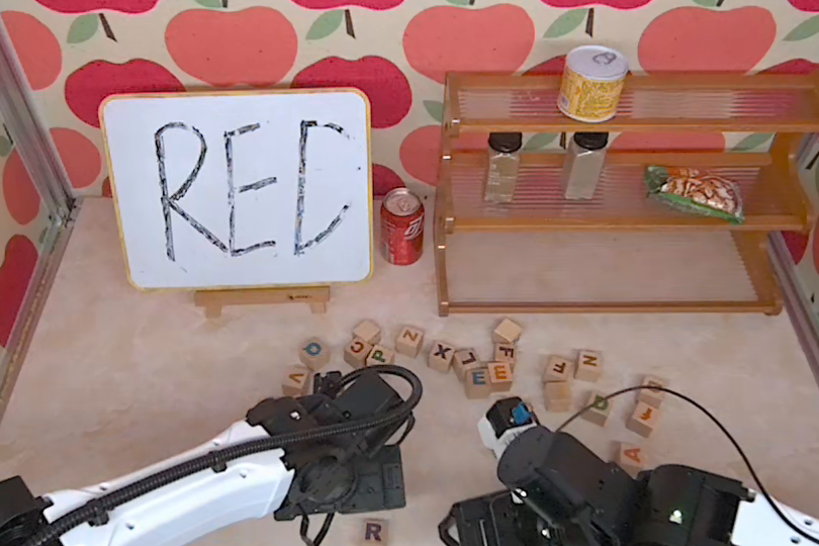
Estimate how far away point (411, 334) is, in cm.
102.6
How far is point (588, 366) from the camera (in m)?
1.00
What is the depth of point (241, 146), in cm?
96.6
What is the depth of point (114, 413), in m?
0.98
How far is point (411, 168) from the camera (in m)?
1.22
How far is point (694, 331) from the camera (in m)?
1.07
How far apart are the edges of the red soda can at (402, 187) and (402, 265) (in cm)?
12.2
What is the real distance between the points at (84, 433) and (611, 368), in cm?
71.1
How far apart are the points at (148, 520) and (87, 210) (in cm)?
85.7
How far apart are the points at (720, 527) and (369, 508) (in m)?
0.34
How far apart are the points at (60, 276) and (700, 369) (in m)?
0.95
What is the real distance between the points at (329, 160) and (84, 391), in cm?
45.6
